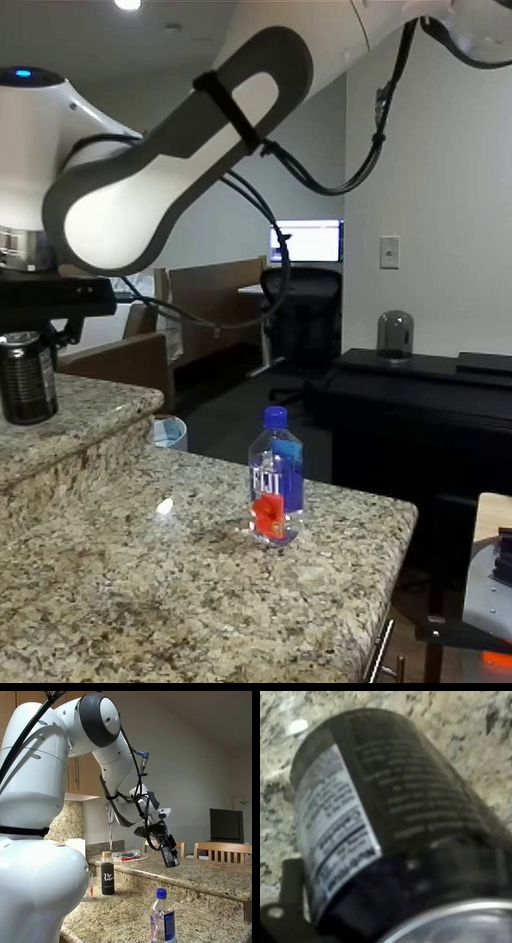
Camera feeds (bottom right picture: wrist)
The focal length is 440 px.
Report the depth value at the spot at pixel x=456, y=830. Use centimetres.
11.8 cm
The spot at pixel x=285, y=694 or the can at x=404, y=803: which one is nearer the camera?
The can at x=404, y=803
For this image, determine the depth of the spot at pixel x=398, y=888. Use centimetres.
10.8 cm
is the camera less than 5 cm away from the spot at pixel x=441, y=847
Nope
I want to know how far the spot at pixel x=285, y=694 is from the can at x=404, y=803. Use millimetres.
254 mm
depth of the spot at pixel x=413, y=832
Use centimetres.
11.7 cm
